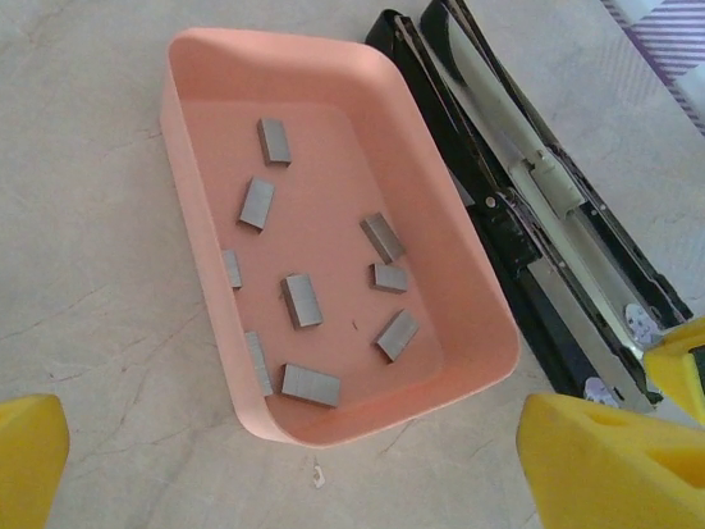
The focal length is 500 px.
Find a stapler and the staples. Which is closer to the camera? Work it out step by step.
Stapler: at (552, 192), depth ≈ 34.0 cm
Staples: at (301, 300), depth ≈ 22.9 cm
Depths: 22.9 < 34.0
Answer: staples
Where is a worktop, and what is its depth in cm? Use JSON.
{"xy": [40, 179], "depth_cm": 20.7}
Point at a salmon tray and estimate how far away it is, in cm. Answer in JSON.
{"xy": [197, 199], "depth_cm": 19.4}
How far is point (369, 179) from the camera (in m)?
0.29
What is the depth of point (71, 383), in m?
0.18
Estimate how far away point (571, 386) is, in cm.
27.8
